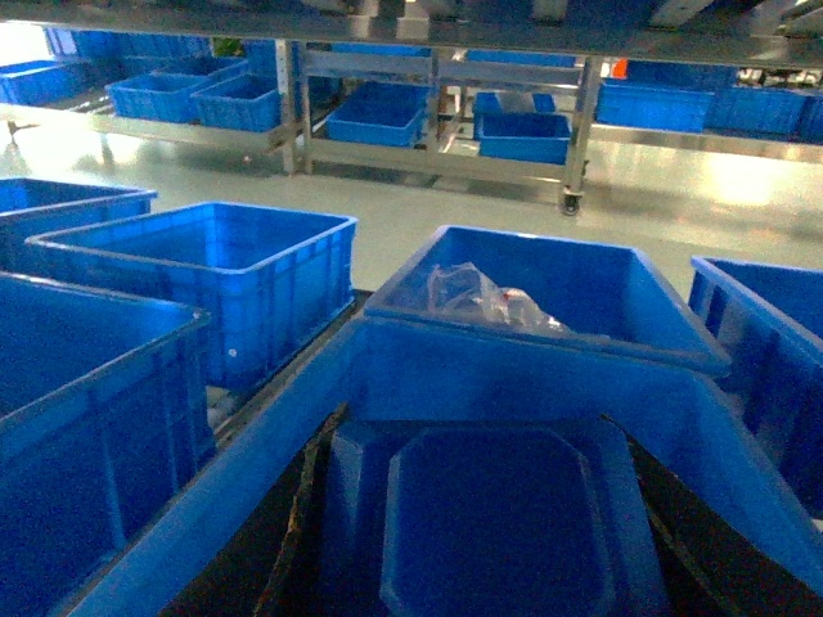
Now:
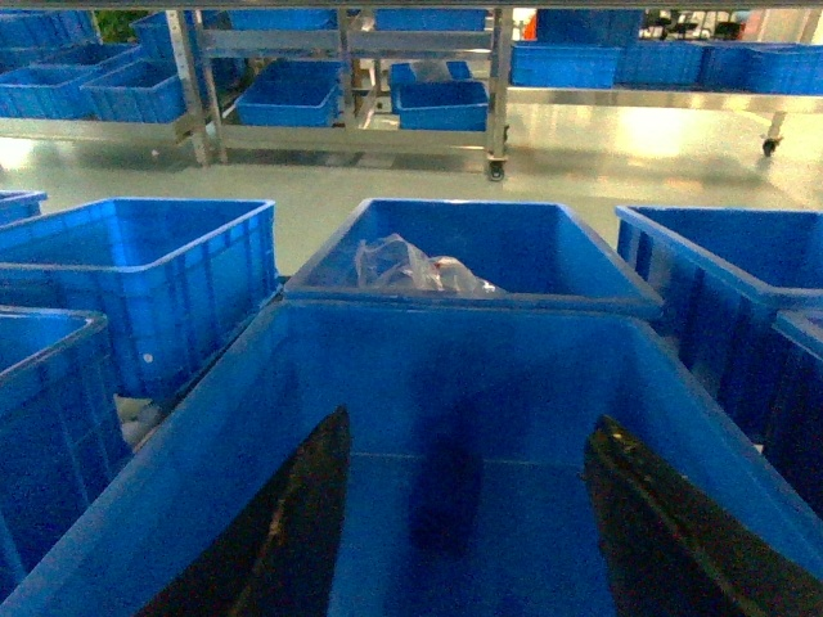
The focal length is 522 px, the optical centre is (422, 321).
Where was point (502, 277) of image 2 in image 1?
[568, 314]
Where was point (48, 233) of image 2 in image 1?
[156, 229]
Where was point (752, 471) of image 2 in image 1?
[804, 541]
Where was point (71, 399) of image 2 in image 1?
[173, 383]
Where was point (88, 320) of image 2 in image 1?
[195, 315]
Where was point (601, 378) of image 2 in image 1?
[659, 429]
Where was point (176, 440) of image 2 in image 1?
[268, 433]
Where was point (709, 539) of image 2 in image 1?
on the gripper
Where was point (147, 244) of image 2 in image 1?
[237, 247]
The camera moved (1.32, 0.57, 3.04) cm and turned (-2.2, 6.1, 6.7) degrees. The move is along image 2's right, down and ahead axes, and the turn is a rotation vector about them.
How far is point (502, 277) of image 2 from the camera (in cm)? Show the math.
Match in image 1: (568, 314)
Lens distortion: small
Corrected for the turn = (568, 314) rotated by (2.2, -6.1, -6.7) degrees = (507, 281)
Disparity in x = 507 - 502 = 5 px, too small to triangulate
Depth by eye ≈ 93.6 cm
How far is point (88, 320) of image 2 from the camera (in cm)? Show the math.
Match in image 1: (195, 315)
Lens distortion: small
Corrected for the turn = (195, 315) rotated by (2.2, -6.1, -6.7) degrees = (125, 325)
Disparity in x = 125 - 88 = 37 px
Pixels from centre = 125 - 422 = -297 px
Depth = (focal length × move right - pixels from centre × move ahead) / disparity = (522 × 1.32 - (-297) × 3.04) / 37 = (689.04 - (-902.88)) / 37 = 1591.92 / 37 = 43.0 cm
